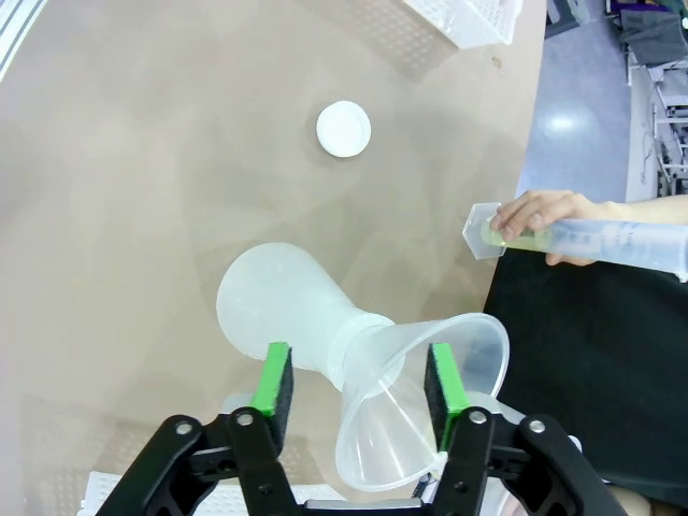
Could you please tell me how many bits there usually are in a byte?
Eight bits
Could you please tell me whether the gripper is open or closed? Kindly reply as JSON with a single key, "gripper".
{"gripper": "open"}
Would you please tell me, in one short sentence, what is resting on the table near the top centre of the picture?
It is a round white cap.
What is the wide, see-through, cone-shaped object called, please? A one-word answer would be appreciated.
Funnel
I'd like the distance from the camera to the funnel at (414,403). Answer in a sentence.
In camera coordinates, the funnel at (414,403) has a depth of 0.191m.
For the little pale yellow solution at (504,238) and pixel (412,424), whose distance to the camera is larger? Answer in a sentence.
Seen from the camera, of the little pale yellow solution at (504,238) and pixel (412,424) the further one is the little pale yellow solution at (504,238).
